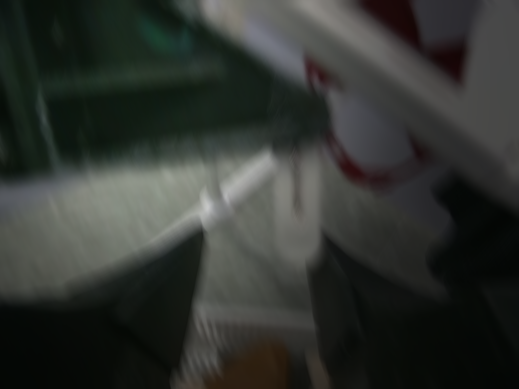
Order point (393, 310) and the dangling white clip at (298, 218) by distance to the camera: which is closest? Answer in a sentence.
Measured from the camera, the closer of point (393, 310) and the dangling white clip at (298, 218) is point (393, 310).
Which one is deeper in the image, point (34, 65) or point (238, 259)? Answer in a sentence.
Out of point (238, 259) and point (34, 65), the one further from the camera is point (238, 259).
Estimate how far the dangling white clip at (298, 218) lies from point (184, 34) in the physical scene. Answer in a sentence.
Point (184, 34) and the dangling white clip at (298, 218) are 63 mm apart.
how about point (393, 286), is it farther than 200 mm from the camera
No
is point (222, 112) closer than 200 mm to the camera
Yes
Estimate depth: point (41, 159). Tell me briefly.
Along the camera's viewing axis, point (41, 159) is 91 mm out.
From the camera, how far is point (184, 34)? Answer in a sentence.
Relative to the camera, point (184, 34) sits at a depth of 87 mm.
